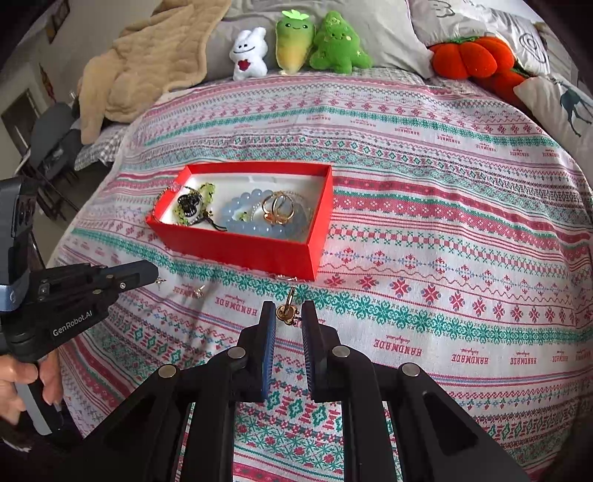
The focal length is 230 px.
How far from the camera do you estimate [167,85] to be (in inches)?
21.50

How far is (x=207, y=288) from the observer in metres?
0.225

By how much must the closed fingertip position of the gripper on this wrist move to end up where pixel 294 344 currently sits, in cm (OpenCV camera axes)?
(0.3, 4.3, 5.1)

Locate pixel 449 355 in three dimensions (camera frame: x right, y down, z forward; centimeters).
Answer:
(13.6, 9.0, 14.4)

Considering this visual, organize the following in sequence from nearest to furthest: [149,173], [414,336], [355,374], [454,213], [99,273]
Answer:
[355,374], [99,273], [414,336], [454,213], [149,173]

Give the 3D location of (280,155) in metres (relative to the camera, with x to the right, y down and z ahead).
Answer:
(-0.014, -0.136, 0.305)

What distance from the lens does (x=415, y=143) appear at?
28.8 cm

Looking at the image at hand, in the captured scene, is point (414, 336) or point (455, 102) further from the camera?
point (455, 102)

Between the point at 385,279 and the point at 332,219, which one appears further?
the point at 332,219

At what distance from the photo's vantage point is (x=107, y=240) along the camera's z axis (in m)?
0.286

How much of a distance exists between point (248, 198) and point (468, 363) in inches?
10.31

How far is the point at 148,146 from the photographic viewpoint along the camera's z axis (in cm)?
47.6

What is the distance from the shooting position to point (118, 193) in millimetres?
350

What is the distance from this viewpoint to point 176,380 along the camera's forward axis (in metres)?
0.060

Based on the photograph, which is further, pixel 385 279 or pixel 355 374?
pixel 385 279

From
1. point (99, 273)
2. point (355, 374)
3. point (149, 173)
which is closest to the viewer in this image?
point (355, 374)

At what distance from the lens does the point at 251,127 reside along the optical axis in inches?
14.93

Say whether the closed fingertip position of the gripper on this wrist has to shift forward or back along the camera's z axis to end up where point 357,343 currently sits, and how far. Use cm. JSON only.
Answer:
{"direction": "forward", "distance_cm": 4.1}

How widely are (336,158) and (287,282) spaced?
0.586 feet

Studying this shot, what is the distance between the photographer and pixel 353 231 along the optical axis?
0.234m

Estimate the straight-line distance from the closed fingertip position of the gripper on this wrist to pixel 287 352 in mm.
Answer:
70

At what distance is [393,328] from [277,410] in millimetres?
115

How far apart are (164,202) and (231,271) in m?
0.120

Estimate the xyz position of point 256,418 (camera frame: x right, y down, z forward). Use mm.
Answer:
(-26, 129, 139)

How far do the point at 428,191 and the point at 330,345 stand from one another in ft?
0.770

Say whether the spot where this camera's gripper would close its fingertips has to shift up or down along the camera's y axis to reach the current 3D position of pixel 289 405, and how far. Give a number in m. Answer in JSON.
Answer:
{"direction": "down", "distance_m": 0.082}

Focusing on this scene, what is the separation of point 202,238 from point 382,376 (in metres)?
0.189
